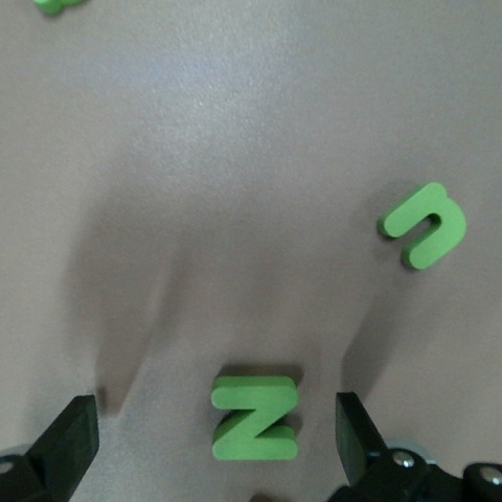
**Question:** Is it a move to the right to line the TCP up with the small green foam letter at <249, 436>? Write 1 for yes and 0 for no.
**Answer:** 1

